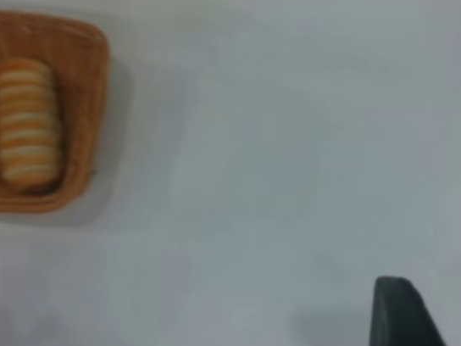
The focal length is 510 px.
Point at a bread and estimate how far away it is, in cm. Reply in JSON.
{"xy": [24, 96], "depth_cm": 54.8}
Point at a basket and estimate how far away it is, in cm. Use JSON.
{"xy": [68, 45], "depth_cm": 56.3}
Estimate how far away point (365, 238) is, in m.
0.564
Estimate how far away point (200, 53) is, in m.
0.618
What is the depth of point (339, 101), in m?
0.602
